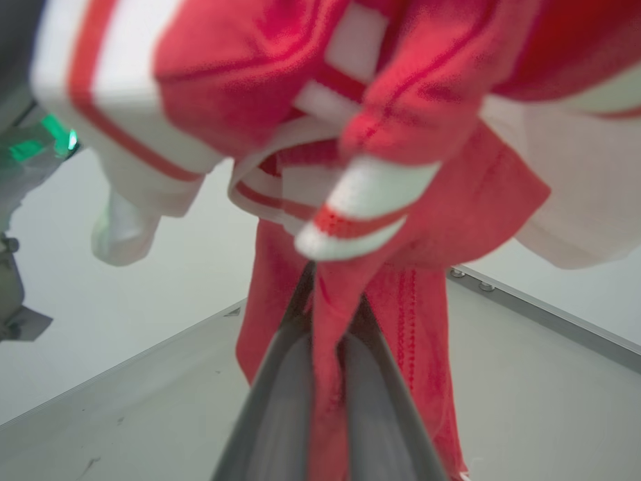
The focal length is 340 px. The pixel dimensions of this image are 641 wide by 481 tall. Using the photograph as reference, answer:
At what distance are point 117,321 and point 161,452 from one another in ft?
0.98

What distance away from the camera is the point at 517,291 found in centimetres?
77.6

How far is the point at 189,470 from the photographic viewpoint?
1.493 feet

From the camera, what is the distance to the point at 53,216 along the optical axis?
1.759 ft

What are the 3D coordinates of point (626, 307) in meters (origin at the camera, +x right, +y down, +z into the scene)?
(0.562, 0.124, 0.615)

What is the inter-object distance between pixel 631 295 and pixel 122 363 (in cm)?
98.2

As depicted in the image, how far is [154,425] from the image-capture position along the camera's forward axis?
520 millimetres

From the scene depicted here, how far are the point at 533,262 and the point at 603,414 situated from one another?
0.30 meters

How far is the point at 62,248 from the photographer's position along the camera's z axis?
56.3 cm

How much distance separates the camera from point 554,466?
54.4cm

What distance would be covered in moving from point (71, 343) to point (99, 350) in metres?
0.06

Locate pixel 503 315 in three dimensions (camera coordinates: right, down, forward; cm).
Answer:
(44.9, 18.5, 83.8)

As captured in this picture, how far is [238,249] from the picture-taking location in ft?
2.63

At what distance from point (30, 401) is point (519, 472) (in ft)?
2.68

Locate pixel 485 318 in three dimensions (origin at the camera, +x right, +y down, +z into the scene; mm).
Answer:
(402, 191, 834)

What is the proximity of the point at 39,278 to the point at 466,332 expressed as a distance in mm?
863

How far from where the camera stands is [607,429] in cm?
58.4

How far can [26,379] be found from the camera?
53.8cm
